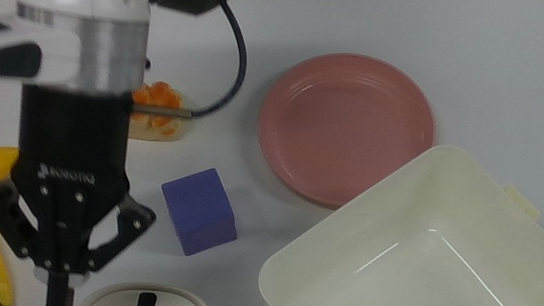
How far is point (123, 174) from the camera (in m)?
0.62
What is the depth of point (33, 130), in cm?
58.1
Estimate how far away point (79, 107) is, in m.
0.57
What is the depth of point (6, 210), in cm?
62.2
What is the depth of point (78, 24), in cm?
54.8
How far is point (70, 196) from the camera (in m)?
0.62
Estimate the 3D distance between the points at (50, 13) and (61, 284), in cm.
20.0
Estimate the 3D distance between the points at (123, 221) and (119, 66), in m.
0.12
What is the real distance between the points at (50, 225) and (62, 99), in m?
0.10
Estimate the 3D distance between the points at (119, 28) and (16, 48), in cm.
6.7
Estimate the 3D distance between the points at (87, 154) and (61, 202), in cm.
5.3
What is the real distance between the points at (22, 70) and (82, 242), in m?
0.14
